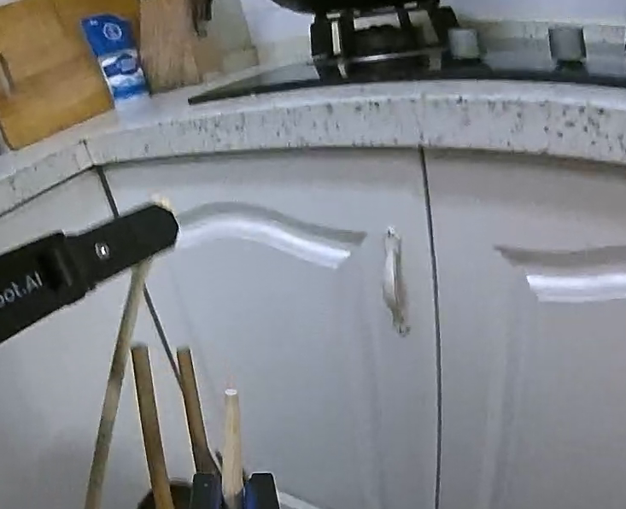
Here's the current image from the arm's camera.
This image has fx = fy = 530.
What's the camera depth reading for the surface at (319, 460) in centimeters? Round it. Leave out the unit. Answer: 72
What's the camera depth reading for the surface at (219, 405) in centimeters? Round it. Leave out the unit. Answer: 81
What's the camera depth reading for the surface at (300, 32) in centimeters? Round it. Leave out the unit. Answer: 106
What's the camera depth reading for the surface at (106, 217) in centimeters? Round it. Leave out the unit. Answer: 70
